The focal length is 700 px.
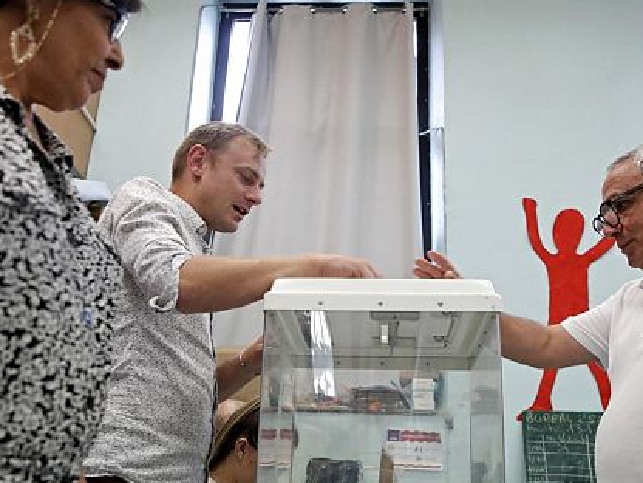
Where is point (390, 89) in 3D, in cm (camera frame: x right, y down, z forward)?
(30, -65, 301)

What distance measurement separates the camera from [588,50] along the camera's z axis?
9.29 ft

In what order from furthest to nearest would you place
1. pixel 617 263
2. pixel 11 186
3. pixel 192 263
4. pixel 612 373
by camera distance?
pixel 617 263 → pixel 612 373 → pixel 192 263 → pixel 11 186

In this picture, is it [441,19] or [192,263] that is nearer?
[192,263]

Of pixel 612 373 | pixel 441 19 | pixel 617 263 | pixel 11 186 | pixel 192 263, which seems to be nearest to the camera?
pixel 11 186

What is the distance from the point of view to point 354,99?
9.65ft

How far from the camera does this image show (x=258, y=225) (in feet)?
9.02

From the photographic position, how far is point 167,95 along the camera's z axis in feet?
9.52

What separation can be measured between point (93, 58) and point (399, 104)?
2358 millimetres

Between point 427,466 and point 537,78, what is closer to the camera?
point 427,466

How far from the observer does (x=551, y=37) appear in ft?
9.43

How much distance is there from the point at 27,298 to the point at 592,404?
7.21 ft

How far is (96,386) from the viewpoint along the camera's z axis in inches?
25.9

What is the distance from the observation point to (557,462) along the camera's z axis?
2.20 m

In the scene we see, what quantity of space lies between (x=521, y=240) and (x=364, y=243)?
23.3 inches

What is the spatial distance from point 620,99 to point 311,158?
1249mm

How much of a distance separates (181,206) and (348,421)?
467mm

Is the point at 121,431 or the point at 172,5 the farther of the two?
the point at 172,5

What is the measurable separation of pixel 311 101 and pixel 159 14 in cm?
75

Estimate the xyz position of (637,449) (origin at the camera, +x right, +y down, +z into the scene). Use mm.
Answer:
(525, 345, 1140)

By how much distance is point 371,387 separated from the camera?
1116 millimetres

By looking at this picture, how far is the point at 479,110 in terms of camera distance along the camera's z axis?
2762 millimetres

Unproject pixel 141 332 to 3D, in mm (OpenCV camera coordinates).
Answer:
(-281, 142, 1105)
